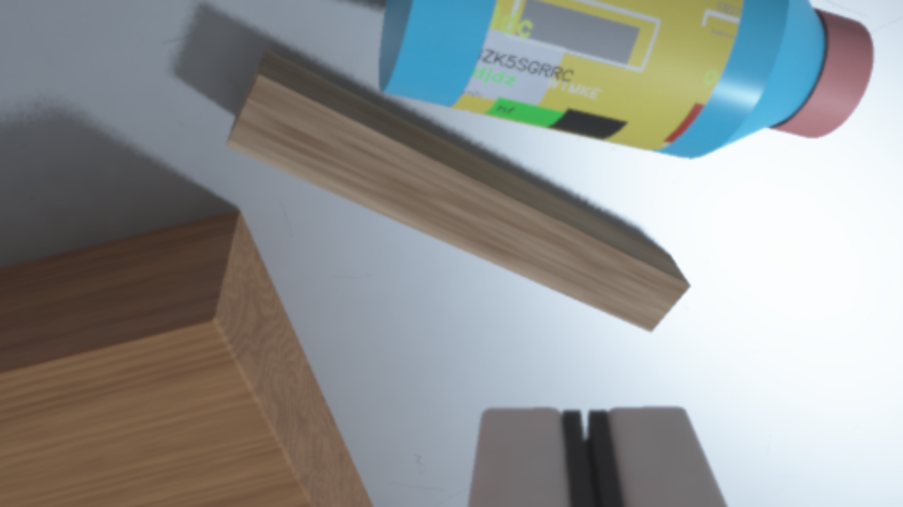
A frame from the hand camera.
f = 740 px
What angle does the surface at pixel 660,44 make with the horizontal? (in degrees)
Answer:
6°
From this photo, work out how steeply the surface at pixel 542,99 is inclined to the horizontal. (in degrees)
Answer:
33°
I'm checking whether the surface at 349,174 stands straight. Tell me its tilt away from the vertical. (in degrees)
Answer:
90°
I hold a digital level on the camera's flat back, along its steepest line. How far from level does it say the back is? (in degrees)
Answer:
33°
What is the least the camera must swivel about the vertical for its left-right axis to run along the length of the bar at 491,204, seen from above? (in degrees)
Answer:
30°
